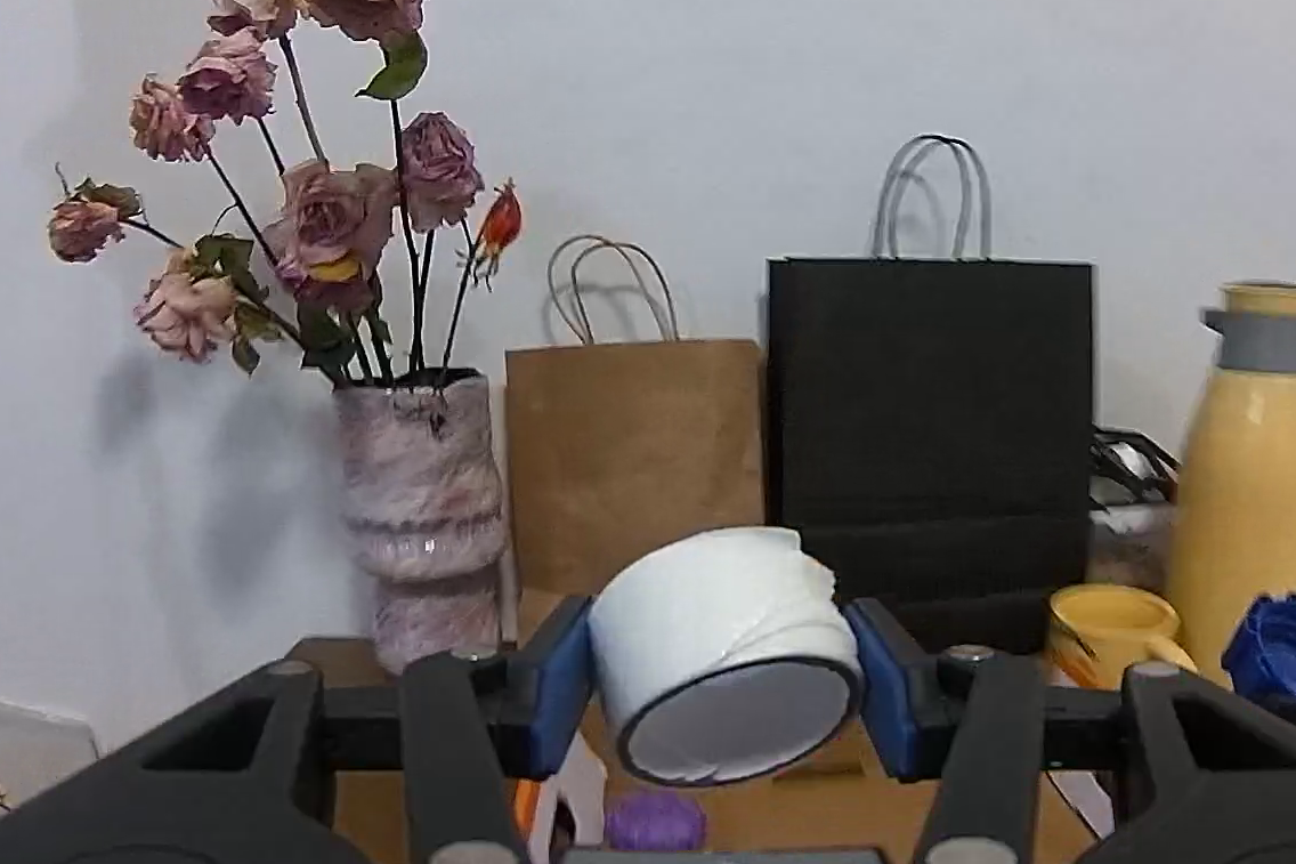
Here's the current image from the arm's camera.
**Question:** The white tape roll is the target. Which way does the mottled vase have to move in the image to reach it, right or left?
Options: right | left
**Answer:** right

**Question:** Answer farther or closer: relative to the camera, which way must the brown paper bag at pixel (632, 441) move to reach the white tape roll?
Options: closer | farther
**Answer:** closer

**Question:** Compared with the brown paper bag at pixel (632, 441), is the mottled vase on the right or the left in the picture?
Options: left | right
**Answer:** left

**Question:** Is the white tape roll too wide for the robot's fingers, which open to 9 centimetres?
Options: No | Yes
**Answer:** No

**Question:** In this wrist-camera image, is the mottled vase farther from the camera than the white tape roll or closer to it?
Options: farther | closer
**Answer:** farther

